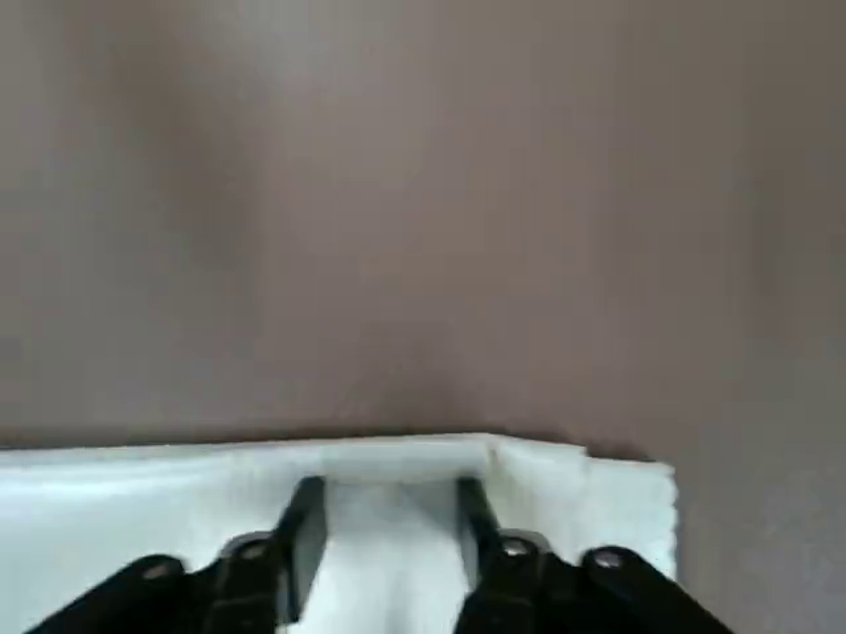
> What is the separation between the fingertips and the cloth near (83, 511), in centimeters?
10.2cm
